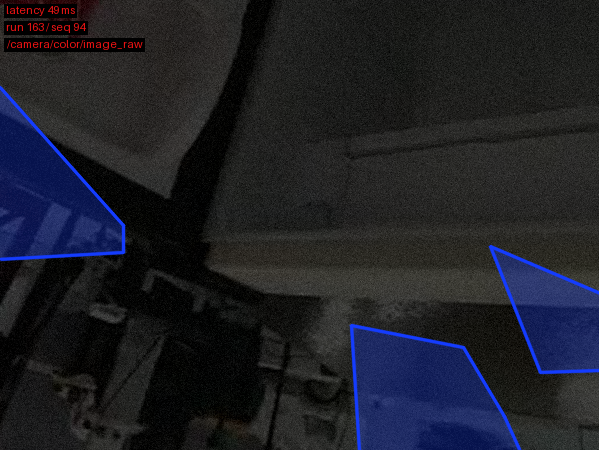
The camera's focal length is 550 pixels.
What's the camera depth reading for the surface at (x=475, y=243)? 33.9 centimetres
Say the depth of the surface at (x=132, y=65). 41.1 centimetres
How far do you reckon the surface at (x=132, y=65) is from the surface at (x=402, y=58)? 49.7 centimetres
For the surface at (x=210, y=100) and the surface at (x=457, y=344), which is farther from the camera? The surface at (x=457, y=344)
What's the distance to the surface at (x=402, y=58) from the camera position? 79.9 centimetres
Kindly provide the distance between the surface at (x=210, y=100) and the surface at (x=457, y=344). 27.2 centimetres
